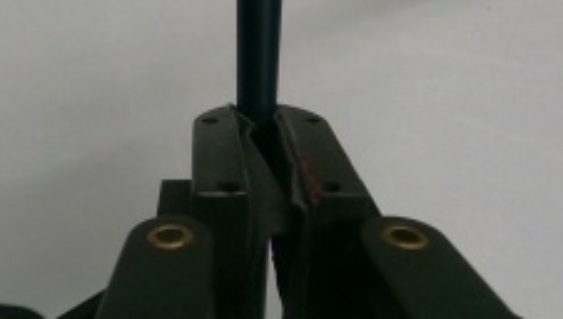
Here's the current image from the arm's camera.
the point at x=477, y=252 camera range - 16.9cm
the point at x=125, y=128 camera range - 15.0cm
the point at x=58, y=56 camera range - 15.1cm
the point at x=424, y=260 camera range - 6.6cm
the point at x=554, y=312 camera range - 16.9cm
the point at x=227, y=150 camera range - 7.8cm
